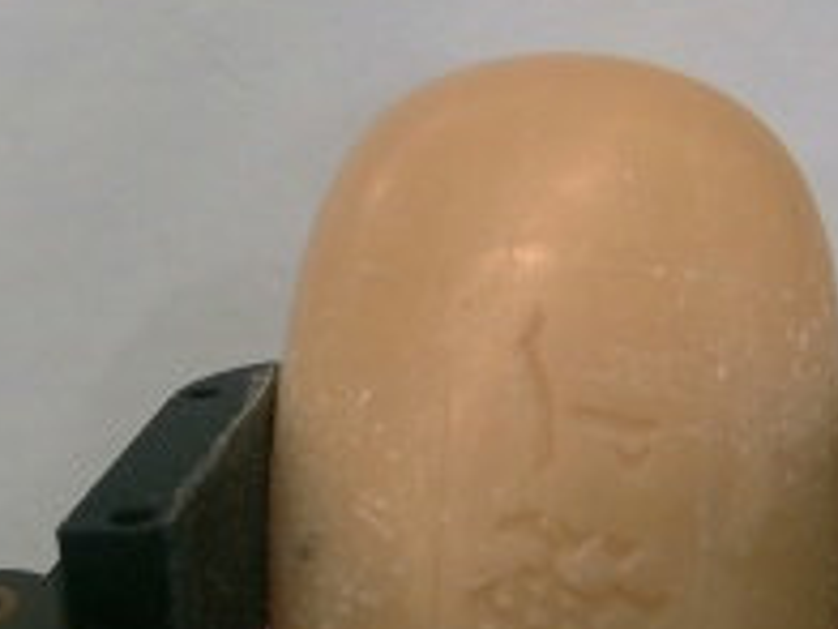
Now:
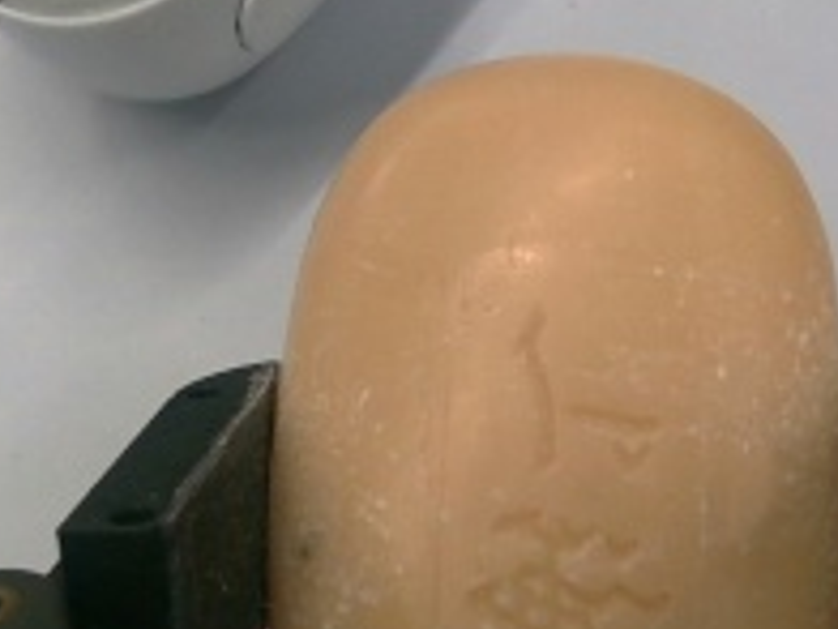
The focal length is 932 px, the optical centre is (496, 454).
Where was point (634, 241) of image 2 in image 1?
moved
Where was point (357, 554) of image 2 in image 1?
moved
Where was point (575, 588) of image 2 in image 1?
moved
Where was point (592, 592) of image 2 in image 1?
moved
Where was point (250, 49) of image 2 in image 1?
out of view
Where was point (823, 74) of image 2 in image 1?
out of view
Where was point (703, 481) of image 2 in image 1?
moved
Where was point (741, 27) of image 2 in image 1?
out of view
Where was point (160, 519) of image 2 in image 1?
on the gripper
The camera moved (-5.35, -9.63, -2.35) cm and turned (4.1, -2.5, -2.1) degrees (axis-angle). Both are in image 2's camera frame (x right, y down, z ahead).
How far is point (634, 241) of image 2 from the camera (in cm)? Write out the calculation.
Same point in image 1: it moved, so can't triangulate
Depth by eye: about 8.6 cm
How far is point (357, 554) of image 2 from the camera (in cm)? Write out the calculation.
Same point in image 1: it moved, so can't triangulate
Depth by eye: about 8.5 cm
